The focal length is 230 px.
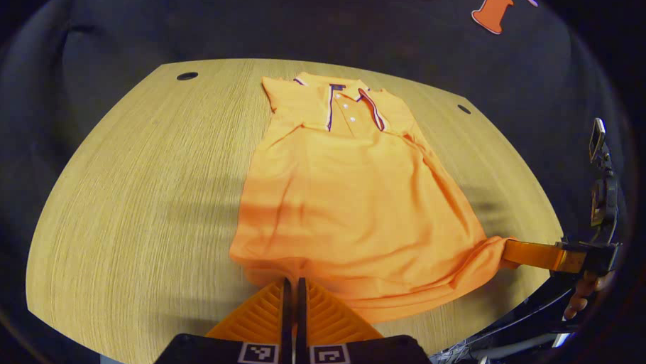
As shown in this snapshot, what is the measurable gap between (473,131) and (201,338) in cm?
70.9

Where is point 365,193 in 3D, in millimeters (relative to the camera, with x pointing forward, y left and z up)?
(295, -56, -17)

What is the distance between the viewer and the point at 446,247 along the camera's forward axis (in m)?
0.252

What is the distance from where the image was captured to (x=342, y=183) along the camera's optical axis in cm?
30.0

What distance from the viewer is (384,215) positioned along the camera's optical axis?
10.83 inches

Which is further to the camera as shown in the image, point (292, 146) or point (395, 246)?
point (292, 146)

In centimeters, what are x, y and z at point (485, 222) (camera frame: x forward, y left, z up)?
(30.2, -27.3, -7.1)

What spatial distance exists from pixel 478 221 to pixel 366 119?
29.4 cm

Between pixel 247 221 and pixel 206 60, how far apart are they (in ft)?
2.040

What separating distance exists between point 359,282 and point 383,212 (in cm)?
10.9

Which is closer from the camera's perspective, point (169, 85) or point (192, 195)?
point (192, 195)

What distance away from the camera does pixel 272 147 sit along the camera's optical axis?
1.063ft

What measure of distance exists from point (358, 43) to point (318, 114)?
0.369 metres

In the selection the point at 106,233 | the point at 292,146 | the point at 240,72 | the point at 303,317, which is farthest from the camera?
the point at 240,72

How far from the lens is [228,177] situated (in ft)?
0.899

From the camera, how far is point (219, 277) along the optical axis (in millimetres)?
186

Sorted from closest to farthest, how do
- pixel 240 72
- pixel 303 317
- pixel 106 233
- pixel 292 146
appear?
pixel 303 317 → pixel 106 233 → pixel 292 146 → pixel 240 72

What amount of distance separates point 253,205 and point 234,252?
6.8 cm

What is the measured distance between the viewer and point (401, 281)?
21.3 centimetres

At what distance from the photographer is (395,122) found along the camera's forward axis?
43.7 cm

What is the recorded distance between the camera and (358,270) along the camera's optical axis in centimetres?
21.7

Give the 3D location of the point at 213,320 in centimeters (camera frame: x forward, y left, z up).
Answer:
(15.4, 9.6, -14.6)
